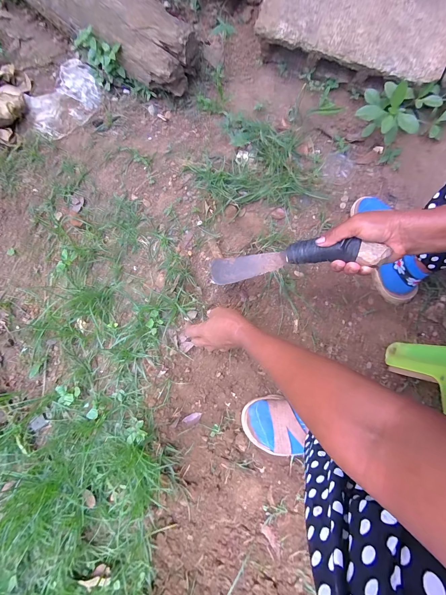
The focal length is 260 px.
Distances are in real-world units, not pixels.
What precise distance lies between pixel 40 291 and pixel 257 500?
0.637 meters

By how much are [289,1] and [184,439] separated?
928 millimetres

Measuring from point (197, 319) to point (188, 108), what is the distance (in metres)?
0.579

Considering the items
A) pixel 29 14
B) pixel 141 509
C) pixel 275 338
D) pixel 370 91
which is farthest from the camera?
pixel 29 14

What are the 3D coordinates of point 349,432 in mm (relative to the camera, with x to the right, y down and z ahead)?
(100, 107, 204)

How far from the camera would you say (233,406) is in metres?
0.534

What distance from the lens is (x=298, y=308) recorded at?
0.576 meters

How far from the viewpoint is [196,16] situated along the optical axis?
0.664m

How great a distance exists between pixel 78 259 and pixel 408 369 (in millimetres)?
727

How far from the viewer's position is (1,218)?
62.3 cm

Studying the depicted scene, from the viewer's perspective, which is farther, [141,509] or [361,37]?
[361,37]

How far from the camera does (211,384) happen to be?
545 millimetres

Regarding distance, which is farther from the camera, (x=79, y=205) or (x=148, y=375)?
(x=79, y=205)

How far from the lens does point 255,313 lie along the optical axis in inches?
22.30

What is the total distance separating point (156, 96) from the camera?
2.270 ft

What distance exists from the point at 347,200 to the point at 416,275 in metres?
0.253

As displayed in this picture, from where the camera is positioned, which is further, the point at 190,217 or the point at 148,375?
the point at 190,217

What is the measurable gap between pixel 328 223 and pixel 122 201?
495 millimetres

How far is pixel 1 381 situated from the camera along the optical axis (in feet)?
1.773

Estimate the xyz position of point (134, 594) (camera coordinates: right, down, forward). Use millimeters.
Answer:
(-161, 541, 468)

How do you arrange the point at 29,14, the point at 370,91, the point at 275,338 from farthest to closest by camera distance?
the point at 29,14, the point at 370,91, the point at 275,338

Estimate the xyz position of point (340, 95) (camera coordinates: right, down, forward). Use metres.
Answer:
(0.295, -0.506, 0.644)

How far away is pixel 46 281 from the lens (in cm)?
58.2
